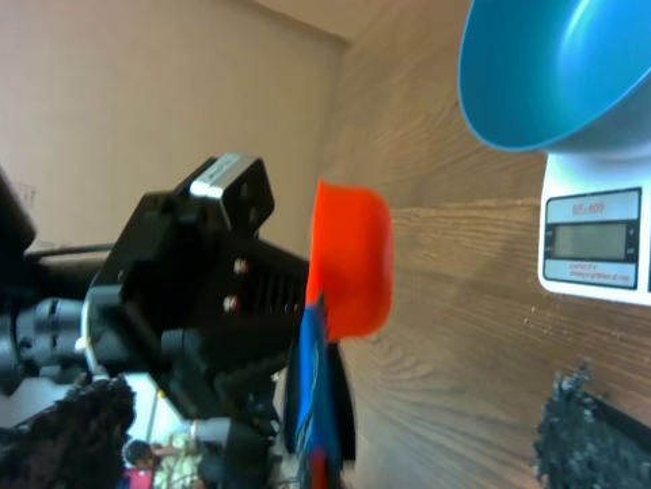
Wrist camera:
Of the spot at pixel [0, 174] and the spot at pixel [563, 330], the camera is closer to the spot at pixel [0, 174].
Measured from the camera, the spot at pixel [76, 222] is 84.0 centimeters away.
Straight-line distance, the spot at pixel [608, 80] to the spot at pixel [628, 378]: 17.1 centimeters.
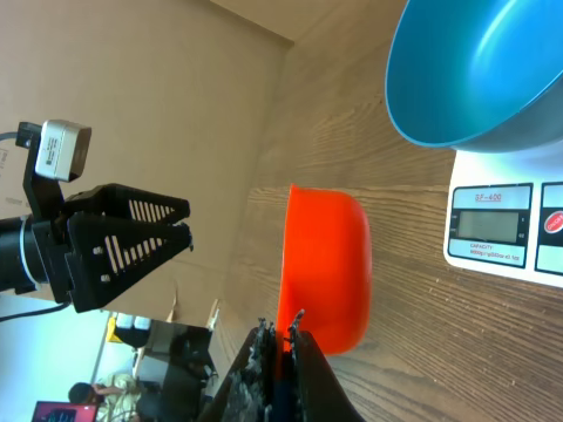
Of the spot at pixel [314, 176] and the spot at pixel [183, 26], the camera is closer to the spot at pixel [314, 176].
Measured from the camera, the spot at pixel [209, 299] is 96.4 centimeters away.
Straight-line distance, the spot at pixel [314, 176] to the spot at pixel [269, 220]: 19.2 centimeters.
